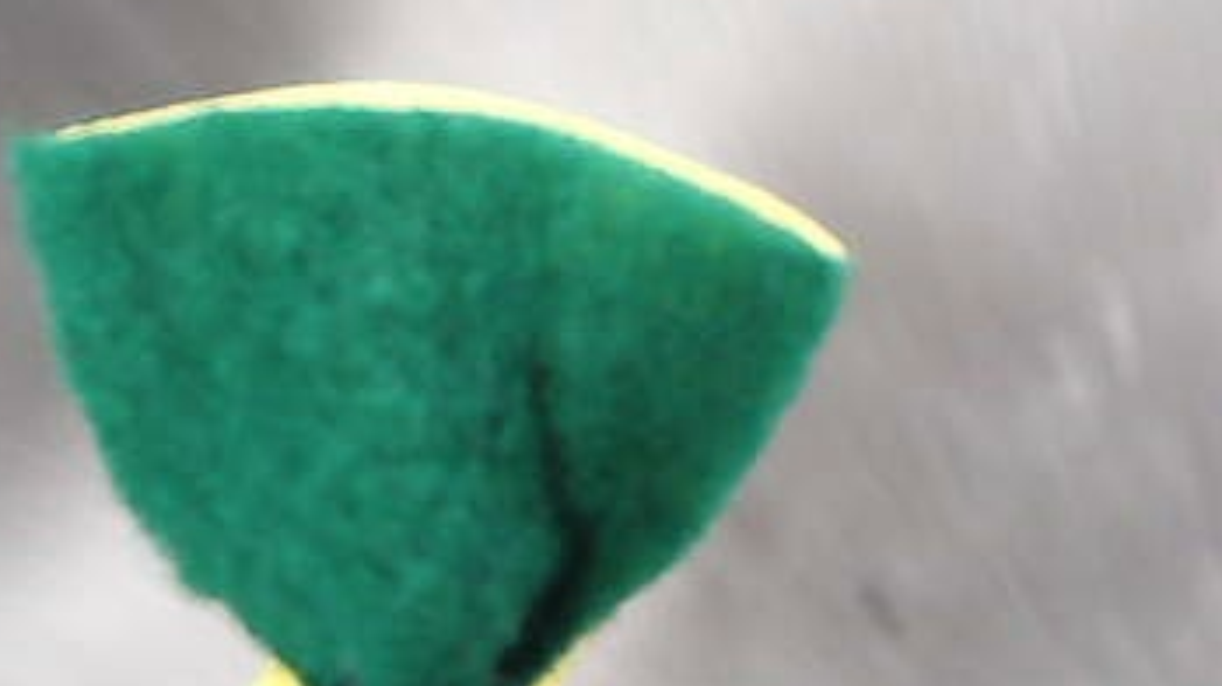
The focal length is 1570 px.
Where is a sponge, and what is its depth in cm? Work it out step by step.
Position in the image: (428, 362)
Edge pixels: (169, 109), (675, 557)
Span in the image = sqrt((675 - 169)**2 + (557 - 109)**2) = 676 px
Physical span ~ 5.7 cm
Distance = focal length * physical span / span in the image = 1570 * 5.7 / 676 = 13.2 cm
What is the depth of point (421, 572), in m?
0.122
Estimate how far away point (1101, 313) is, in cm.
24.5
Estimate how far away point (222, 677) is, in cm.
25.2
